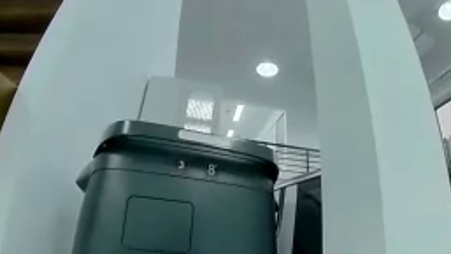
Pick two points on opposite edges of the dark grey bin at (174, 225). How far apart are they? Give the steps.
True size: about 51.1 cm
Opposite edges: (77, 223), (274, 227)
Size in the image = sqrt((274 - 77)^2 + (227 - 223)^2) = 197 px
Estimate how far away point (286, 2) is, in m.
2.912
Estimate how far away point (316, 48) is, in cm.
84.0
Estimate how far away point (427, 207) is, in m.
0.474
